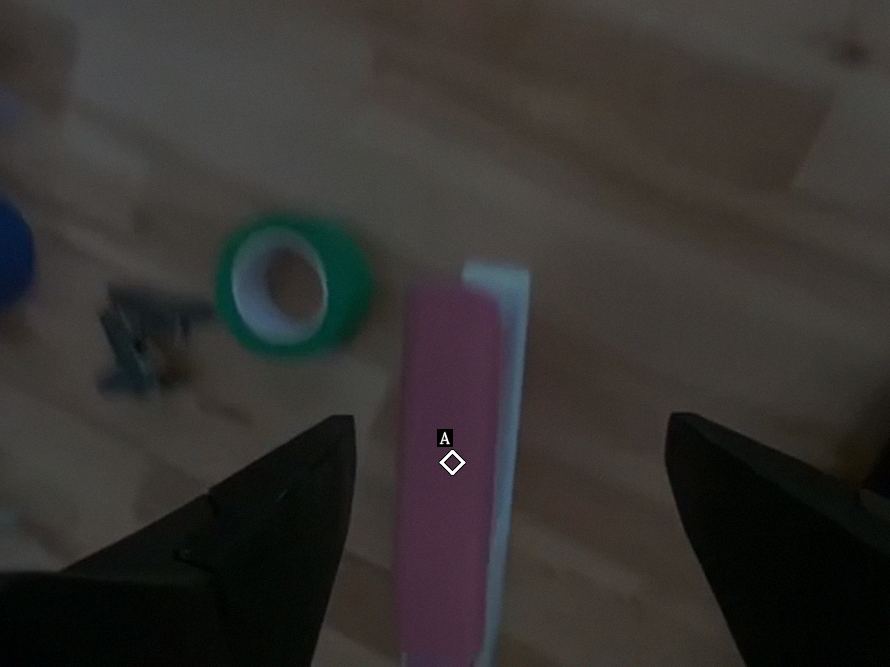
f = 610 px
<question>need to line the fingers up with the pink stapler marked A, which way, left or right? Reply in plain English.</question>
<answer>Easy: left.</answer>
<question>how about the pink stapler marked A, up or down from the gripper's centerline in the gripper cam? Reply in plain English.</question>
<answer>Head down to aim at the pink stapler marked A.</answer>
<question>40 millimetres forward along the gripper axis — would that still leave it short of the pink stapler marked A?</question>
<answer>yes</answer>
